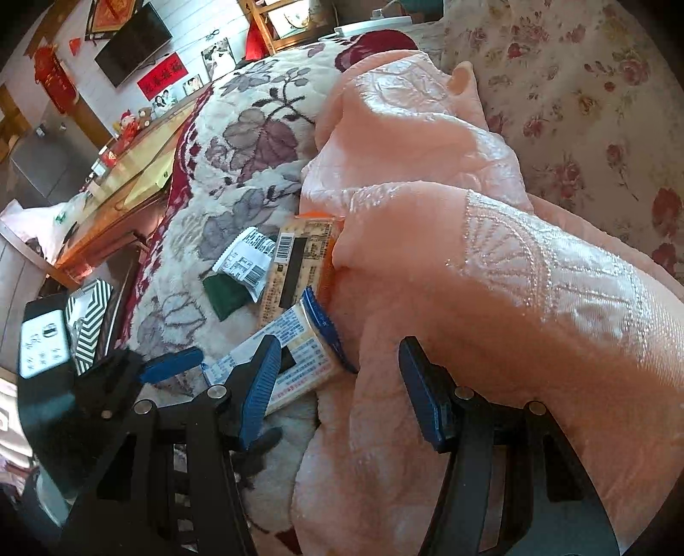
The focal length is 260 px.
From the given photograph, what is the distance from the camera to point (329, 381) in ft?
0.586

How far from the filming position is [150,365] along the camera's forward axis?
0.147m

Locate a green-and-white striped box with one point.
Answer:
(90, 317)

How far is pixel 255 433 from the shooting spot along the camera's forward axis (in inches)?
2.84

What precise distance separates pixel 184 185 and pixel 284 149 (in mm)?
228

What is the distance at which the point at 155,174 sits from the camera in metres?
0.504

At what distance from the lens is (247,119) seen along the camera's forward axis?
35.5 centimetres

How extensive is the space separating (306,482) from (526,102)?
35.9 cm

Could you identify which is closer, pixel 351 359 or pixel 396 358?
pixel 396 358

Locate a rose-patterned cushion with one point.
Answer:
(577, 86)

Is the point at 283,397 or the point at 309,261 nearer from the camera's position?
the point at 283,397

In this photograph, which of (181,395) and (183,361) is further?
(181,395)

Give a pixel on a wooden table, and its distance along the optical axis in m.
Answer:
[128,184], 0.578 m

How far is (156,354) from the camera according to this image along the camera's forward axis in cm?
23.5

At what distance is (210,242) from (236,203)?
0.065 m

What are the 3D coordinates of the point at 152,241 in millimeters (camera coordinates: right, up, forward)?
(-334, 71, 385)

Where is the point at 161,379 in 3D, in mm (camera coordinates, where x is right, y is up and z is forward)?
(-129, -72, 151)

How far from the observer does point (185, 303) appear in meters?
0.267

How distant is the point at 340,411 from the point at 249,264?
15.0cm

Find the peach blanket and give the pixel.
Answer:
(470, 257)

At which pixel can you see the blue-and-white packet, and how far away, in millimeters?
(299, 351), 171 millimeters

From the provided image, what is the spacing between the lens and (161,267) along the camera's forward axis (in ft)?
1.042
